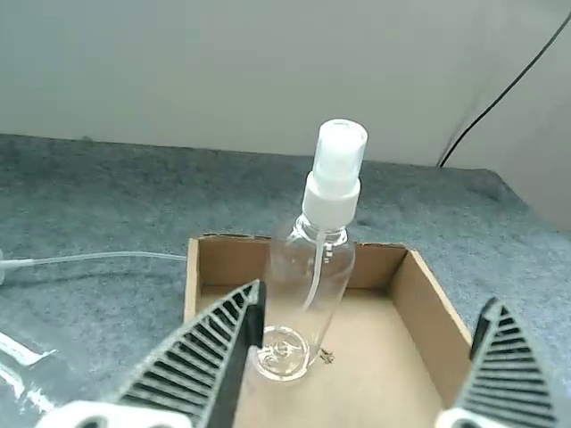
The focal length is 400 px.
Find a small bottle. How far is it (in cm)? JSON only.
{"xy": [310, 262], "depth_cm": 18.1}
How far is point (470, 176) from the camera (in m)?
0.528
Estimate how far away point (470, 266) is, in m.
0.358
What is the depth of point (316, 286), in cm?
18.6
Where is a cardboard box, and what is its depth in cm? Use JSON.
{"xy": [397, 339], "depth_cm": 26.7}
